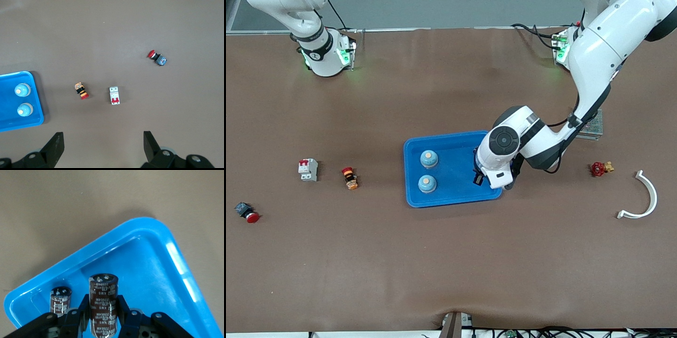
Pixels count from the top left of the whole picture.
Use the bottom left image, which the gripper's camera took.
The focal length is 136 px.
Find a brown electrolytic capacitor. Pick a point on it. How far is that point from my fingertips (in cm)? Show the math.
Where the fingertips would meet: at (104, 306), depth ≈ 16.4 cm
Brown electrolytic capacitor: at (103, 290), depth ≈ 12.6 cm
Ahead = object depth - fingertip depth = 12.6 - 16.4 = -3.8 cm
Right of the fingertips ≈ 0.1 cm
Down from the fingertips ≈ -2.9 cm
Straight-line distance = √(ahead² + right² + down²) = √((-3.8)² + 0.1² + (-2.9)²) = 4.8 cm
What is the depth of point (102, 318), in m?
0.13
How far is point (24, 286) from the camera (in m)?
0.18
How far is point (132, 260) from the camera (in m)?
0.19
